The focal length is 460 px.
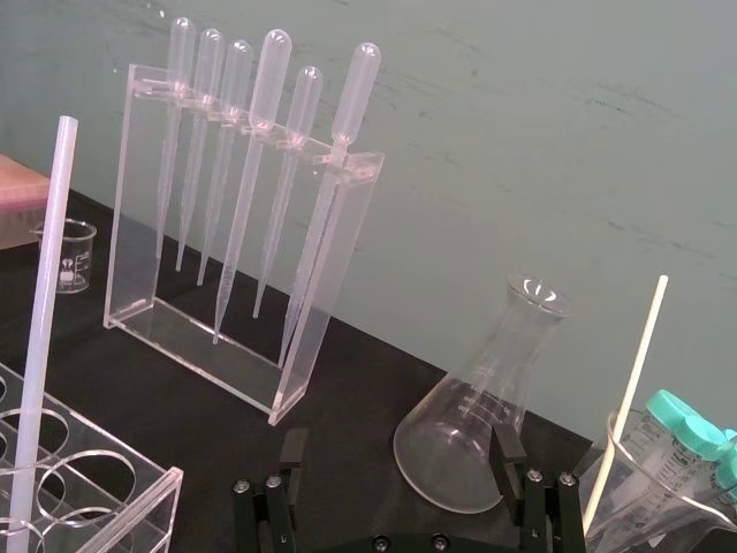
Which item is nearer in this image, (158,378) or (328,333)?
(158,378)

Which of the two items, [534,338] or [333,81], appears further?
[333,81]

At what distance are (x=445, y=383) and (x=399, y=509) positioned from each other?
0.08 m

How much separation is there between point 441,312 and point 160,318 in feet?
1.43

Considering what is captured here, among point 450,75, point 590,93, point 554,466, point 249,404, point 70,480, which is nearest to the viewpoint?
point 70,480

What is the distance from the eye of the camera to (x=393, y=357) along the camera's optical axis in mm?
431

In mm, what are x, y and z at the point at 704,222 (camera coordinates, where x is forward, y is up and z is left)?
(551, 75, -406)

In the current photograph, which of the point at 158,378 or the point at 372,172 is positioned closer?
the point at 372,172

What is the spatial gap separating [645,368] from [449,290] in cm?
29.0

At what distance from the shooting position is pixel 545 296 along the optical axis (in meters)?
0.27

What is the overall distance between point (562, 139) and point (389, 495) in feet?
1.59

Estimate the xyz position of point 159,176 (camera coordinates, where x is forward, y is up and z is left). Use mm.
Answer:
(304, 72, 144)

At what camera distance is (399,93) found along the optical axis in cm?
62.1

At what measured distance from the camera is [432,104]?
611 mm

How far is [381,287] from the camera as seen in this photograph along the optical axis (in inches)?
28.28

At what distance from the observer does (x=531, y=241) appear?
622 millimetres

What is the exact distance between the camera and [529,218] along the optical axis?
2.016 ft

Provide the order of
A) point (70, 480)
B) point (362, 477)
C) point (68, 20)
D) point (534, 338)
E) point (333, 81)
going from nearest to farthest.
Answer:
point (70, 480) → point (534, 338) → point (362, 477) → point (333, 81) → point (68, 20)

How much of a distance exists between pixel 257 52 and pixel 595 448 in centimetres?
66.6

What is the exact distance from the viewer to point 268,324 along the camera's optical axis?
41.0 cm

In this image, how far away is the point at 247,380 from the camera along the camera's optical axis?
1.098 feet

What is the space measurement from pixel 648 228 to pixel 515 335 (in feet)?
1.37

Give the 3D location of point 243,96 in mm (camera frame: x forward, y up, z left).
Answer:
(260, 108, 75)
